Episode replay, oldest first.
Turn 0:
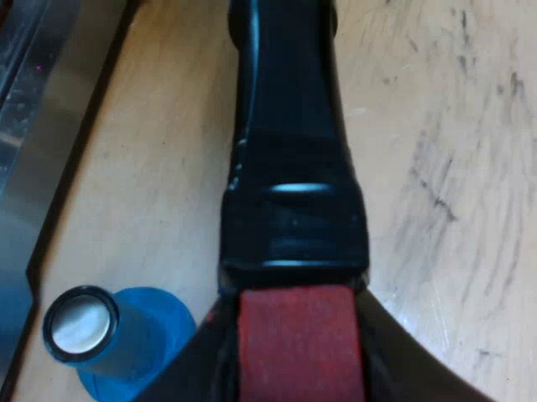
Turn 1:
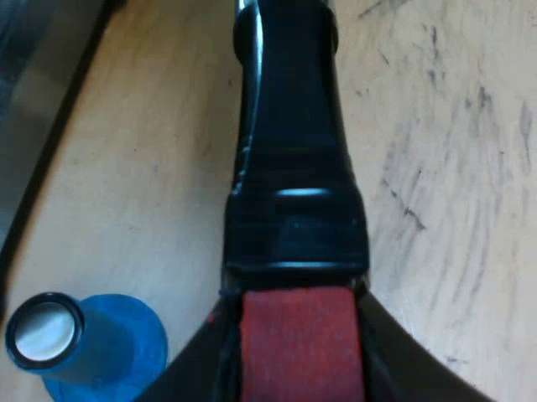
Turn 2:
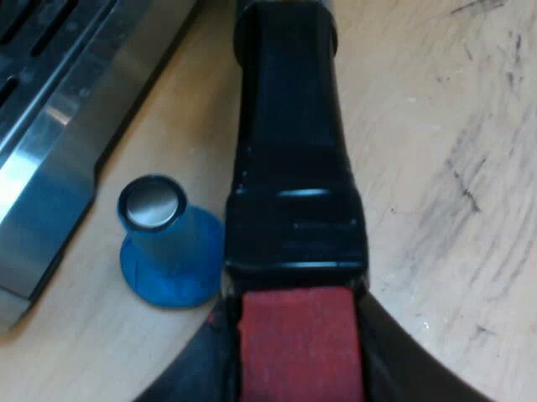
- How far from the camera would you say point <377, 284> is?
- 0.244m
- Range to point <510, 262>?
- 0.250m
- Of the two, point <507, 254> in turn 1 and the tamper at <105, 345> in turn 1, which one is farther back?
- point <507, 254> in turn 1
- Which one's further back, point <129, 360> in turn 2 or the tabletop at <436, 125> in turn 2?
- the tabletop at <436, 125> in turn 2
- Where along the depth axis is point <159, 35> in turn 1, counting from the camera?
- 0.285m
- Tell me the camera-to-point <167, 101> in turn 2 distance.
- 0.280m
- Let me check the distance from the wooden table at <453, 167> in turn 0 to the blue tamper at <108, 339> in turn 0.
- 0.175m
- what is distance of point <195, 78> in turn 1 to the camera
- 0.274m
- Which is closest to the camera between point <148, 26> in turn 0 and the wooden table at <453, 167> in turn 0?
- the wooden table at <453, 167> in turn 0
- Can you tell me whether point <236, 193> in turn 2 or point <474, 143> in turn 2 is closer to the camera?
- point <236, 193> in turn 2
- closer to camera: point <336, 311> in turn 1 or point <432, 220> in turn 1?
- point <336, 311> in turn 1
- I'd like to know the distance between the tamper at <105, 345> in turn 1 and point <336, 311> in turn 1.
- 0.115m
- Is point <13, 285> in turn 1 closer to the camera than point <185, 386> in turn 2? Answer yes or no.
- no
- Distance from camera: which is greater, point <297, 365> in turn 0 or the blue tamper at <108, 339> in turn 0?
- the blue tamper at <108, 339> in turn 0
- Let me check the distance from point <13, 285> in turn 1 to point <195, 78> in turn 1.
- 0.136m
